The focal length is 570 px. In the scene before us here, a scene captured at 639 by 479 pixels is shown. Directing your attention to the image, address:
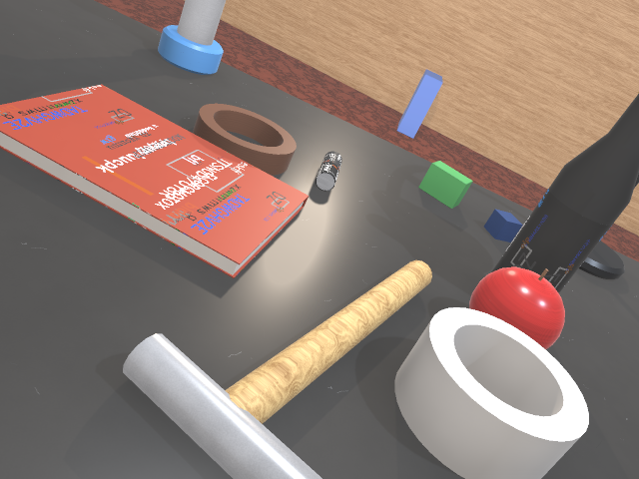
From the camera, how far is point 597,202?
0.458 m

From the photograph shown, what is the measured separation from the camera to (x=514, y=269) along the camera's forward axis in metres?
0.450

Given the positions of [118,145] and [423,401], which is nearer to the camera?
[423,401]

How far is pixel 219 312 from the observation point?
1.190 ft

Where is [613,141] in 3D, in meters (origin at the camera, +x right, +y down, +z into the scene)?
(0.236, -0.079, 0.455)

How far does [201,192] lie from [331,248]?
12.2cm

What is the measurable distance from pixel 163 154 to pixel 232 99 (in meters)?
0.252

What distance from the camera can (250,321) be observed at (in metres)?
0.368

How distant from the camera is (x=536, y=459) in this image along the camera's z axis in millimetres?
319

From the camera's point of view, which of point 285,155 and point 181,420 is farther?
point 285,155

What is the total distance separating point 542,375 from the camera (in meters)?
0.377

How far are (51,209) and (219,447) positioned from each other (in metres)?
0.216

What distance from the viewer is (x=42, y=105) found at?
0.468 metres

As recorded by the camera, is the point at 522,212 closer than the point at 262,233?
No

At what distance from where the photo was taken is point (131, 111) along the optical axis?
1.733 feet

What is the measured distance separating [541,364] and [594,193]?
16.2 centimetres

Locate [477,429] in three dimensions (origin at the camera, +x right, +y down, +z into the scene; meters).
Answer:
(0.088, 0.106, 0.315)
